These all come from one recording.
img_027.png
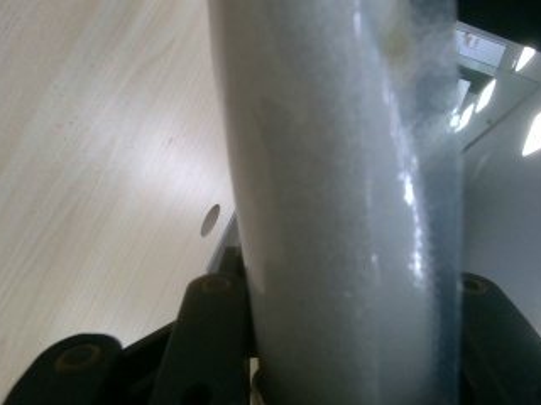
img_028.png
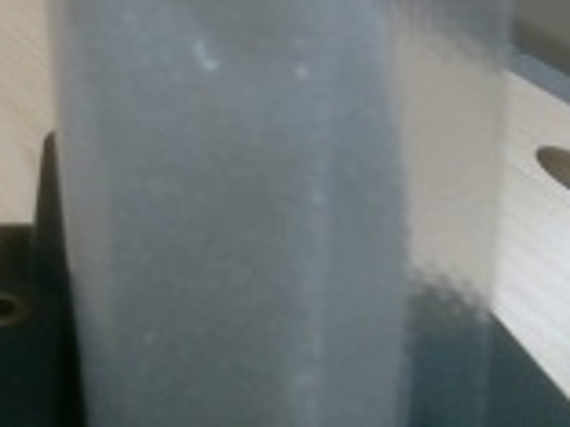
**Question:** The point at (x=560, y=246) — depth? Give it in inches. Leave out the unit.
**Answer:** 14.1

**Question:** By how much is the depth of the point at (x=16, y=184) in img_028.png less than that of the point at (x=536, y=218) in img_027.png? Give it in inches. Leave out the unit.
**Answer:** 51.7

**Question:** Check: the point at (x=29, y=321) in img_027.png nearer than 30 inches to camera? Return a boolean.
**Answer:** True

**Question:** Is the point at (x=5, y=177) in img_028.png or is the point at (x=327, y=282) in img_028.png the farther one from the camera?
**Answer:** point at (x=5, y=177) in img_028.png

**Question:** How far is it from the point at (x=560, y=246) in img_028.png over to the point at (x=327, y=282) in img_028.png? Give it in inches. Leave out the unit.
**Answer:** 12.4

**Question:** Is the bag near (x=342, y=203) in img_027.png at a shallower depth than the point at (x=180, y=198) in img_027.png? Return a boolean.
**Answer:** True

